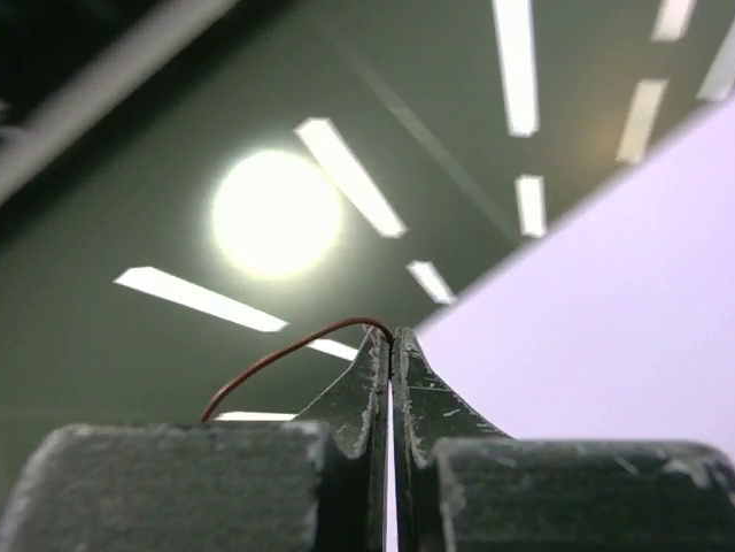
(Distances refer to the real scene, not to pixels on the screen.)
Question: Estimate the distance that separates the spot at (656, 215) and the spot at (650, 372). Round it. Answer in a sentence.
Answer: The distance is about 22 cm.

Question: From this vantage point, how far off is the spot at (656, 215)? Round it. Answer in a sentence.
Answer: The depth is 67 cm.

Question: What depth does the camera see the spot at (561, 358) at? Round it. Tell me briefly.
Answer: About 67 cm from the camera.

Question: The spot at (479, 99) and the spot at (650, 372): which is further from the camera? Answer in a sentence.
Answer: I think the spot at (479, 99).

